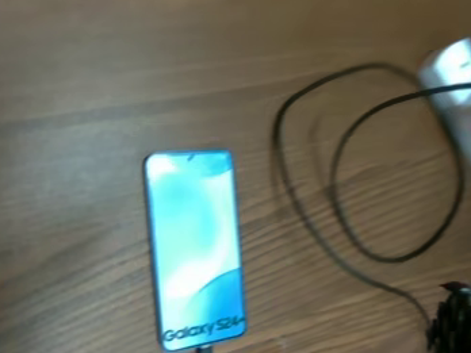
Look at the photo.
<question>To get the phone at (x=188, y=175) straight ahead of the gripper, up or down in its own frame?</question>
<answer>Down</answer>
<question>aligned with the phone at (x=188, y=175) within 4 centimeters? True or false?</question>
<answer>False</answer>
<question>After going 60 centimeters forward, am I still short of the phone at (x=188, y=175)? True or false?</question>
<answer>False</answer>
